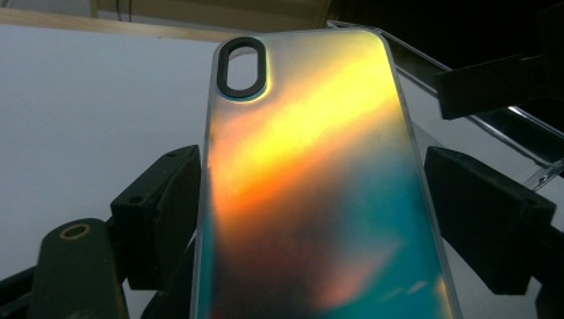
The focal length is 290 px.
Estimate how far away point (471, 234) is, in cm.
8.2
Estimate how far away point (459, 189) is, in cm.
8.4
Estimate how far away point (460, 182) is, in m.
0.08
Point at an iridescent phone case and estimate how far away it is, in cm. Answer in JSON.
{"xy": [318, 241], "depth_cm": 7.8}
